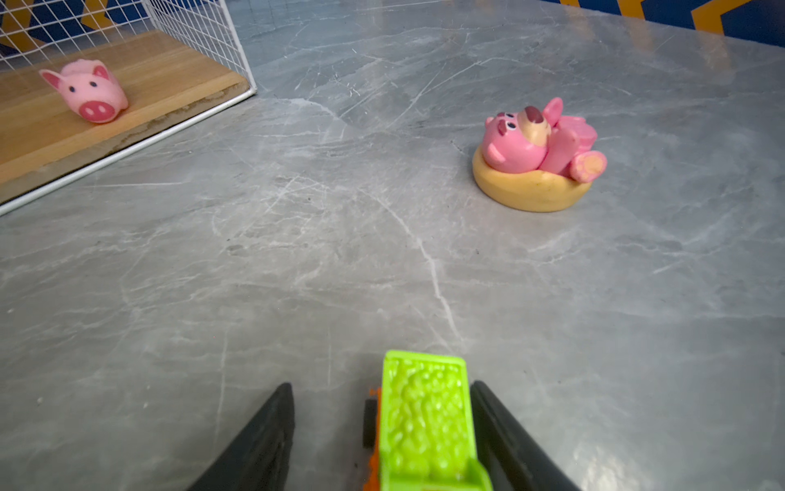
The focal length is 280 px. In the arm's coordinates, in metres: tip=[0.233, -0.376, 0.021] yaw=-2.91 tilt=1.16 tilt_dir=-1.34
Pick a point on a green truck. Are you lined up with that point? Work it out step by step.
Green truck: pixel (425, 416)
Spot straight below the gripper: (380, 400)
Gap right in the image ≈ 0.012 m
Gap up in the image ≈ -0.008 m
Image right, in the arm's axes = (cos(yaw), sin(yaw)) = (cos(-2.91), sin(-2.91)) = (-0.973, -0.230)
Image up, in the arm's axes = (-sin(yaw), cos(yaw)) = (0.230, -0.973)
Move = gap right * image right + gap up * image up = 0.012 * (-0.973, -0.230) + (-0.008) * (0.230, -0.973) = (-0.014, 0.005) m
Target = tip + move = (0.233, -0.376) + (-0.014, 0.005) = (0.219, -0.371) m
Length of the move = sqrt((-0.014)^2 + 0.005^2) = 0.015 m
Lined up (within 0.02 m)? 0.015 < 0.02, so yes
